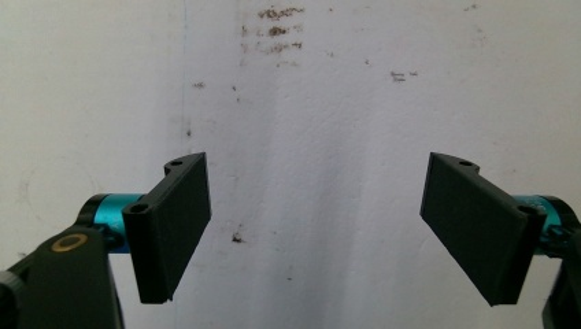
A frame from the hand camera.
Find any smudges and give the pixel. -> <277, 32>
